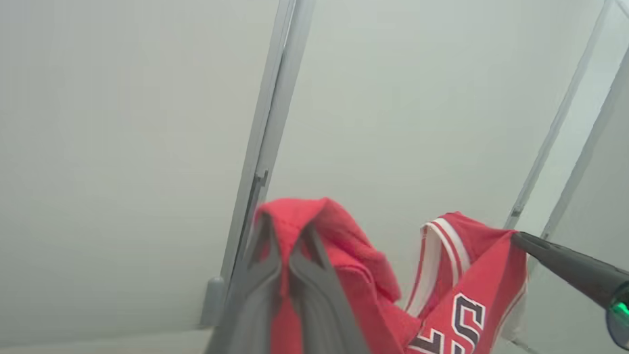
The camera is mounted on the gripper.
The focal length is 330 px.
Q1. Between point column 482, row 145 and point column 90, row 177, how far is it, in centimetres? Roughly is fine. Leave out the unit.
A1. 102

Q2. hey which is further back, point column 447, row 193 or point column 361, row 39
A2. point column 447, row 193

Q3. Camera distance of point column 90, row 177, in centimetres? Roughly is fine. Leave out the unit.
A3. 55

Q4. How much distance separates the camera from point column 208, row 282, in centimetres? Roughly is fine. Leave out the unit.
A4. 74

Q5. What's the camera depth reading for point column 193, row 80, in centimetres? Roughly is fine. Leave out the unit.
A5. 59

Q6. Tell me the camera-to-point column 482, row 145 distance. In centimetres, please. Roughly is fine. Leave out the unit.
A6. 103

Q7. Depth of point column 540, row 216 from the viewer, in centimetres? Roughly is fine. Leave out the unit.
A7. 114

